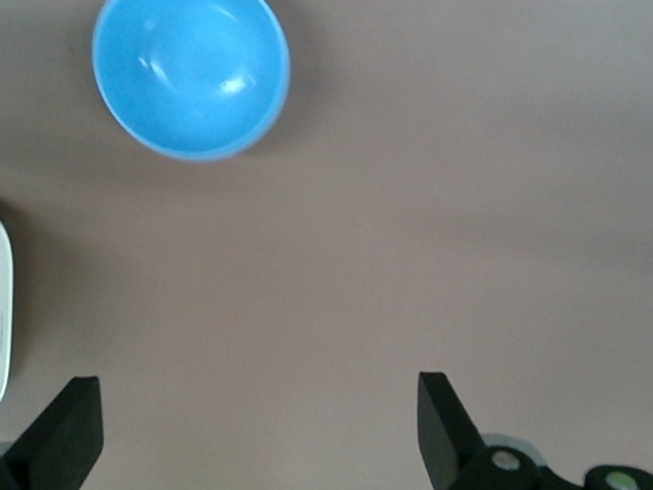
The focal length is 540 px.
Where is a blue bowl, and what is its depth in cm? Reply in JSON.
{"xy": [188, 43], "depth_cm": 41.5}
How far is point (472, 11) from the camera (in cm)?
41.1
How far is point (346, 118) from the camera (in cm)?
44.0
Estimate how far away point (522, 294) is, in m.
0.493
